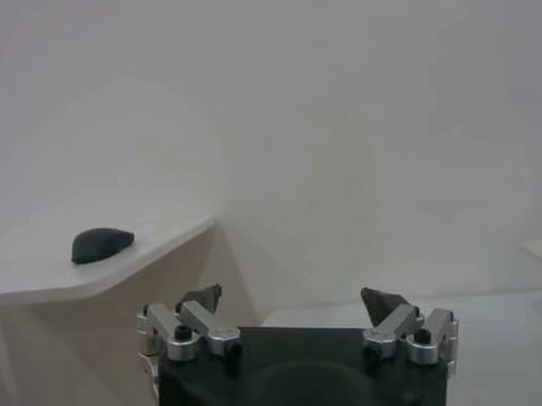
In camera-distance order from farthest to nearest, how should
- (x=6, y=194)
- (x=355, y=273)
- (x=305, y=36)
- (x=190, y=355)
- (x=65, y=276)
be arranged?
(x=6, y=194)
(x=355, y=273)
(x=305, y=36)
(x=65, y=276)
(x=190, y=355)

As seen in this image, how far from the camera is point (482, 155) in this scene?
1.917 ft

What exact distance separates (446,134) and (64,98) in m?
0.729

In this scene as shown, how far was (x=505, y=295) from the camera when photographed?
0.594m

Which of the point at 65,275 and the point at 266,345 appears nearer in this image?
the point at 266,345

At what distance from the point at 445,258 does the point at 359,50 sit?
15.24 inches

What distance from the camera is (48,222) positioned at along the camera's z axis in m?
0.813

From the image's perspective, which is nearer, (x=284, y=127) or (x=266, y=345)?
(x=266, y=345)

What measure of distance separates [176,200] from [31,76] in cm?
39.1

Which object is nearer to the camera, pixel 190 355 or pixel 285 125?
pixel 190 355

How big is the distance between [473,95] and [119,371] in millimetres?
936

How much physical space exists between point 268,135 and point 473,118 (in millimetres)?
341

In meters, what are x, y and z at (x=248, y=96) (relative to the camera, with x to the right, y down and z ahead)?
(-0.039, -0.191, 0.654)

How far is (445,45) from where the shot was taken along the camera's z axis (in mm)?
565

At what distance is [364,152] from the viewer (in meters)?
0.627

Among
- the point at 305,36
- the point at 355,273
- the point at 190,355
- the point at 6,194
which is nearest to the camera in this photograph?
the point at 190,355

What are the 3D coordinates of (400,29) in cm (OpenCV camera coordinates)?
(20.8, -27.9, 57.5)

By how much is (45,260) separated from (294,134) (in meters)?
0.462

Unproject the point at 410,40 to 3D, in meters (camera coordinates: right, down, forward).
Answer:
(0.223, -0.261, 0.575)

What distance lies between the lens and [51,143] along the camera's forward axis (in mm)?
768

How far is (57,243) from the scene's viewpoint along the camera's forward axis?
79.4 cm

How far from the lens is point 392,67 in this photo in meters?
0.589

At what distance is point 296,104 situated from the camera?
0.637 meters
